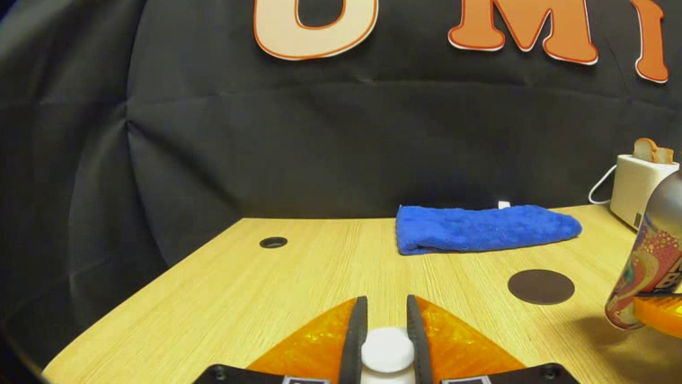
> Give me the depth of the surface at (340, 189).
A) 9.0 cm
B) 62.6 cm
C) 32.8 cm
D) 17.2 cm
B
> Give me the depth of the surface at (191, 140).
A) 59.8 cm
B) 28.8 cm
A
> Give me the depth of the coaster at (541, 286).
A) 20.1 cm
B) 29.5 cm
B
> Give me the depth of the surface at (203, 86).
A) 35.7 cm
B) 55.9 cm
B
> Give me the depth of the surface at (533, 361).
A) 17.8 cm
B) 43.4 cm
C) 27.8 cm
A
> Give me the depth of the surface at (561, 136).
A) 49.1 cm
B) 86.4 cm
A
